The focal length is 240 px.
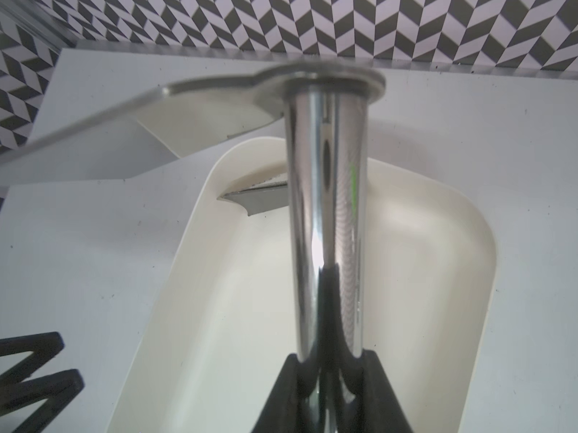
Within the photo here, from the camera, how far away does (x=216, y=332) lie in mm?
283

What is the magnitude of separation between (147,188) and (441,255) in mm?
379

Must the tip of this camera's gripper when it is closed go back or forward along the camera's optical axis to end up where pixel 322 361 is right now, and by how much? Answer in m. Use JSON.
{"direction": "back", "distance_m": 0.026}

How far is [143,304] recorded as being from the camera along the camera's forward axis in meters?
0.312

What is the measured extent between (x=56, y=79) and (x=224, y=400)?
1.794 feet

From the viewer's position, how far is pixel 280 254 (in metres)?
0.285

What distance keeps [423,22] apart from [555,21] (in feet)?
0.402

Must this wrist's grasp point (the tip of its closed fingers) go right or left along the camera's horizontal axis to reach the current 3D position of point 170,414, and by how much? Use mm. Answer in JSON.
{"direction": "left", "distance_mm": 143}

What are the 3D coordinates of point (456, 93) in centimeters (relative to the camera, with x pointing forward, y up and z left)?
(29.0, 14.3, -21.0)

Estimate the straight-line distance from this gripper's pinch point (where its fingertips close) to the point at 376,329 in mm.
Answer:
185

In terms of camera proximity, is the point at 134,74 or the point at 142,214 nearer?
the point at 142,214

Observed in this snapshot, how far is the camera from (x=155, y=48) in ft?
1.348

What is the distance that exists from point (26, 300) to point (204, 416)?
0.292 metres

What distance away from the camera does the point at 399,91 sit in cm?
30.6

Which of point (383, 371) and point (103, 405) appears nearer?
point (383, 371)

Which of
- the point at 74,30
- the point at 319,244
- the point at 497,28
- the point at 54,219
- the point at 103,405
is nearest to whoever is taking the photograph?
the point at 319,244

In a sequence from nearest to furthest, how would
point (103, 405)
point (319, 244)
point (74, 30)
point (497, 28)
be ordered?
1. point (319, 244)
2. point (497, 28)
3. point (103, 405)
4. point (74, 30)

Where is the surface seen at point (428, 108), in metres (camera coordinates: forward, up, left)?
(0.294, 0.125, -0.176)

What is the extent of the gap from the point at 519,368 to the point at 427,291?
0.104m

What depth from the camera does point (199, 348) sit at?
28.4 centimetres

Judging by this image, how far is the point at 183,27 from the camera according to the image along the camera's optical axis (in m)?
0.361

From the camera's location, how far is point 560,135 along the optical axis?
0.833ft

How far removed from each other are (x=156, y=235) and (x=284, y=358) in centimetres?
21.6

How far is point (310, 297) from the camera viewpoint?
0.066m

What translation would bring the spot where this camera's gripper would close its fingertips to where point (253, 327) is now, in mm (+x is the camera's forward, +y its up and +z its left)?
(182, -63, 51)

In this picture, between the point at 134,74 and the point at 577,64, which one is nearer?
the point at 577,64

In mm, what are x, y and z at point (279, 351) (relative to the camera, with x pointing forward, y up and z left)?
(263, -138, 9)
